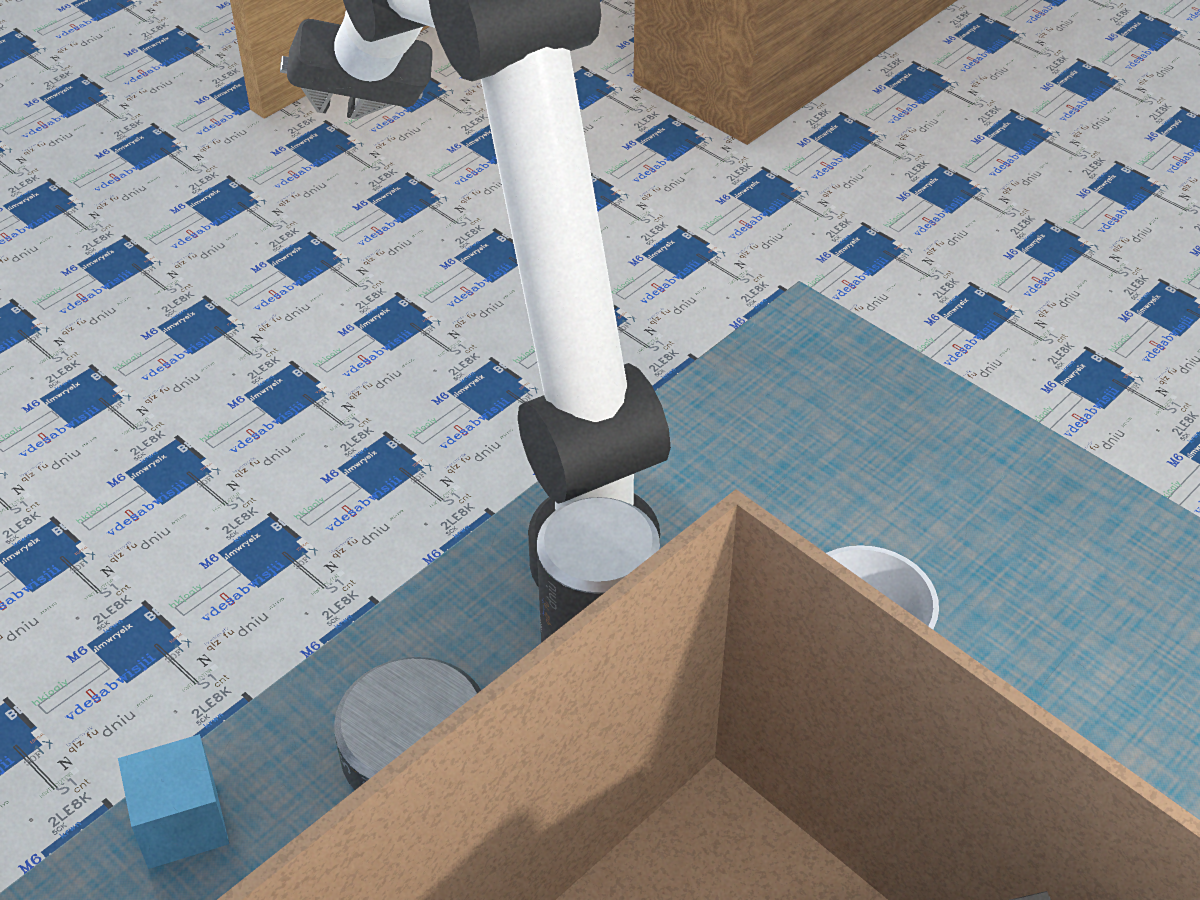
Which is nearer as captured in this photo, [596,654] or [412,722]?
[596,654]

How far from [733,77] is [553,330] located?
4.817 feet

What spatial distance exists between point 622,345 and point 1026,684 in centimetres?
114.8

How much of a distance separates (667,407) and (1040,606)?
278 mm

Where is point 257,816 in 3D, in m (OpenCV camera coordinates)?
(-0.188, 0.201, 0.933)

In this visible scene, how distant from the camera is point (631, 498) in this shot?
99.7cm

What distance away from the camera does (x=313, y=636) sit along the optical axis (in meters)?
1.788

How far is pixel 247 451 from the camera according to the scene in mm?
1967

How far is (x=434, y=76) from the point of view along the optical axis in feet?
8.098

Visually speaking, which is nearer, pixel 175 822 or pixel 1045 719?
pixel 1045 719

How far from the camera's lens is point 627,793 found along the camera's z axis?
88.9cm

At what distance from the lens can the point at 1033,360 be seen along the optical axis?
206.7 centimetres

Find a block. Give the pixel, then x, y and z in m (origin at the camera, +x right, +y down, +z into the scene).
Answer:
(172, 801), at (-0.224, 0.184, 0.889)

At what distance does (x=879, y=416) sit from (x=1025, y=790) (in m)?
0.427

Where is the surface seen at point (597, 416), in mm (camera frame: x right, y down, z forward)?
(-1, -18, 934)

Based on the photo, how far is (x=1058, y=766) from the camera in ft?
2.363

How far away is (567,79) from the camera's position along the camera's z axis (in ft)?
2.788

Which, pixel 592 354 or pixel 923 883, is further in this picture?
pixel 592 354
